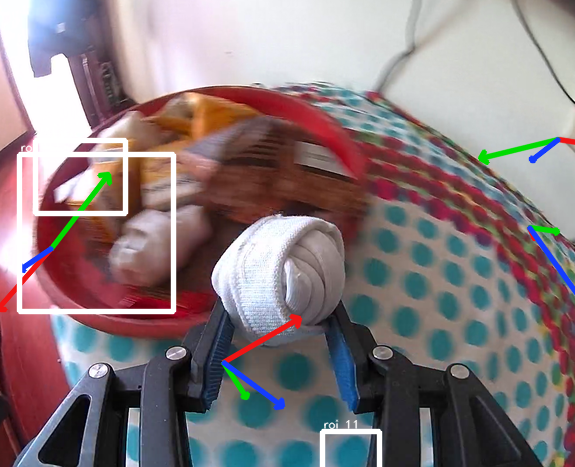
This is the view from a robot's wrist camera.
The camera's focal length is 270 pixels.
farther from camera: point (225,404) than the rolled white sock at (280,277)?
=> Yes
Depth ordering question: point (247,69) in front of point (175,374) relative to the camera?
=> No
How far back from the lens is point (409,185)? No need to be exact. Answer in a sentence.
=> Point (409,185) lies at roughly 26 cm from the camera.
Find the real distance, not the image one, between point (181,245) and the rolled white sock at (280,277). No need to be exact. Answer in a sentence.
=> Between point (181,245) and the rolled white sock at (280,277), the distance is 11 cm.
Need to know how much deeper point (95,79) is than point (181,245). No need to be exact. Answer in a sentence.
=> How much farther point (95,79) is than point (181,245) from the camera: 70 cm.
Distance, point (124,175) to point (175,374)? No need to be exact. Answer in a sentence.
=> Point (124,175) and point (175,374) sit about 19 cm from each other.
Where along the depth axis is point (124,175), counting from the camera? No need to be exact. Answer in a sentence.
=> Relative to the camera, point (124,175) sits at a depth of 20 cm.
